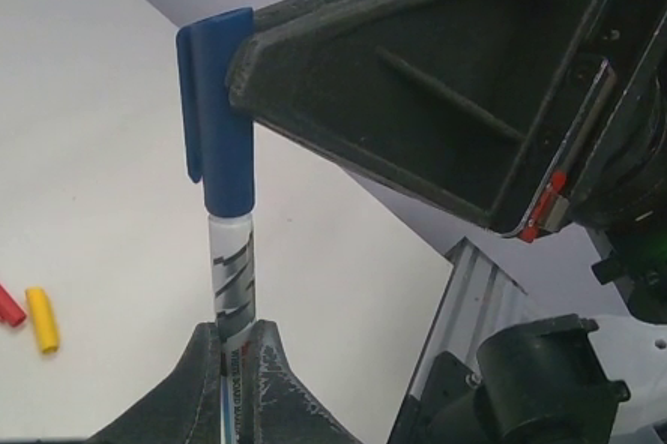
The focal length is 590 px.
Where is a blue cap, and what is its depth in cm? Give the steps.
Position in the image: (220, 135)
Edges: (214, 17), (214, 213)
Apparent size = 213 − 17 = 196 px
Real size ≈ 4.0 cm
Depth = focal length × real size ÷ apparent size = 590 × 4.0 ÷ 196 = 12.0 cm
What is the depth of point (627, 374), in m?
0.354
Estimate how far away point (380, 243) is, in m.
0.607
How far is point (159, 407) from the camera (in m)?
0.094
